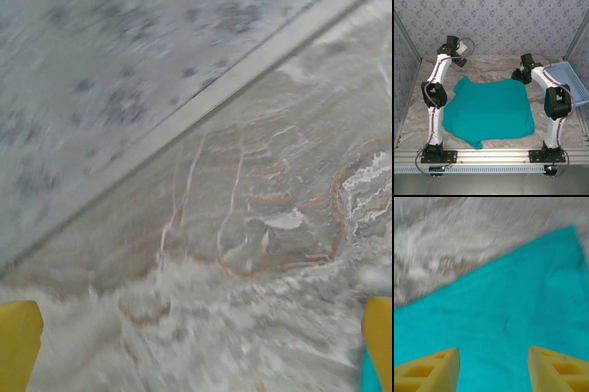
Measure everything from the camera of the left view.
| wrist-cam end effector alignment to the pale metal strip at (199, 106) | right: 0.0 cm / up: 2.3 cm |
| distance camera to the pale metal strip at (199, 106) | 27.2 cm |
